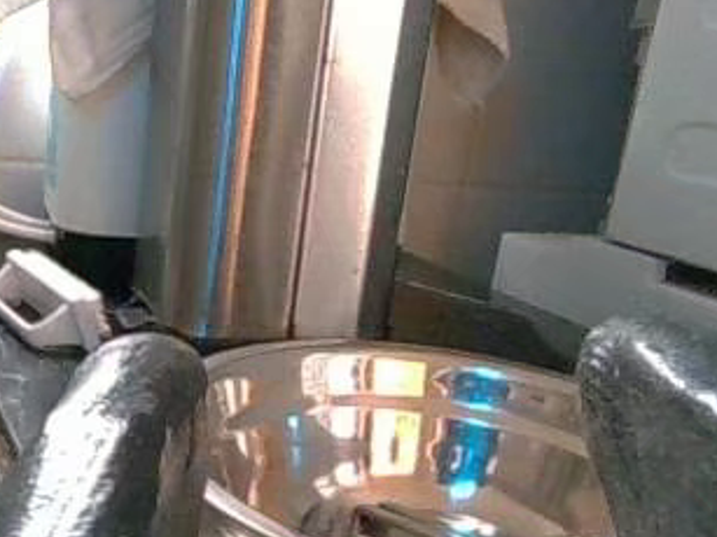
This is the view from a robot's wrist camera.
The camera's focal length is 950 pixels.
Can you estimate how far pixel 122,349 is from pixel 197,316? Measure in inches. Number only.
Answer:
12.2
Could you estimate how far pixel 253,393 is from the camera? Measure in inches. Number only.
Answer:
9.8
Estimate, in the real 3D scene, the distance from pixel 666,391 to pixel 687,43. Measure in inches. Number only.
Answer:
20.6
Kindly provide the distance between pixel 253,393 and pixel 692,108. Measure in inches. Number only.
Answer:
15.5
